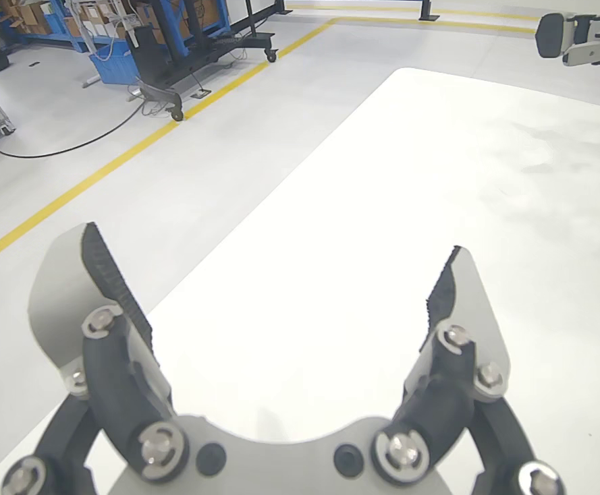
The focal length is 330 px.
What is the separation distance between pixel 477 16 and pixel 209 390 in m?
3.344

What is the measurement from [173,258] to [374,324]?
1.039 meters

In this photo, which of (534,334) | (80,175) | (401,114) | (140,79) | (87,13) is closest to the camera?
(534,334)

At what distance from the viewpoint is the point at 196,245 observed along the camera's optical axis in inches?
49.38

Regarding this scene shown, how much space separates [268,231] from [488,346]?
366mm

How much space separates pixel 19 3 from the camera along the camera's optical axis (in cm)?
335.8

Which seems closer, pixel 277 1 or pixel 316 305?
pixel 316 305

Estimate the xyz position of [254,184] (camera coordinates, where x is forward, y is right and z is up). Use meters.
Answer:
(1.462, -0.210, 0.288)

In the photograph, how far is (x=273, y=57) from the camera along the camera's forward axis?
7.815 feet

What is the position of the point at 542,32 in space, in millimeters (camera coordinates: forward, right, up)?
(383, 304, 268)

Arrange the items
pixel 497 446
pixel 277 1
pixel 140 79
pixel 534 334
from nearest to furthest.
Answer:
pixel 497 446 → pixel 534 334 → pixel 140 79 → pixel 277 1

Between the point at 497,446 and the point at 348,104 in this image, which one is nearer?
the point at 497,446

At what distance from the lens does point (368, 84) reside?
78.43 inches

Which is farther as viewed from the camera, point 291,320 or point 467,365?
point 291,320

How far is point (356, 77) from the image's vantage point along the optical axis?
81.64 inches

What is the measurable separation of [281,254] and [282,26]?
10.934ft

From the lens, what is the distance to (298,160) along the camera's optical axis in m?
1.543

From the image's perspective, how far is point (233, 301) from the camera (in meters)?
0.375

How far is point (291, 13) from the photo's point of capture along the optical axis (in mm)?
3273

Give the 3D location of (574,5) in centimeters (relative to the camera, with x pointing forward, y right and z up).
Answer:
(207.5, 191.0, 167.5)

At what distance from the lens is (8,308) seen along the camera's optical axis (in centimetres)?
113.1

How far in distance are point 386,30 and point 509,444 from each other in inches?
127.40

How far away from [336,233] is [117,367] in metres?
0.373
